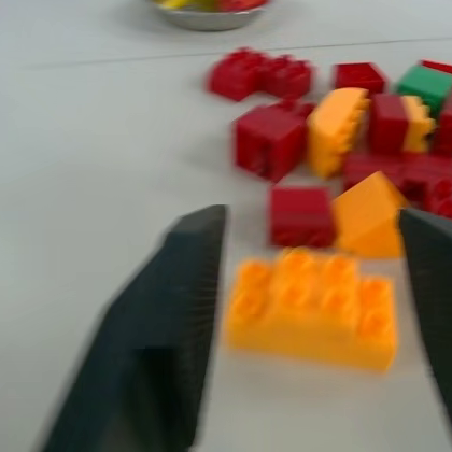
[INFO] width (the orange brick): 42 millimetres
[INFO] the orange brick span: 64 millimetres
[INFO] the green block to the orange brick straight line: 194 millimetres
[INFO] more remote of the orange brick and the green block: The green block
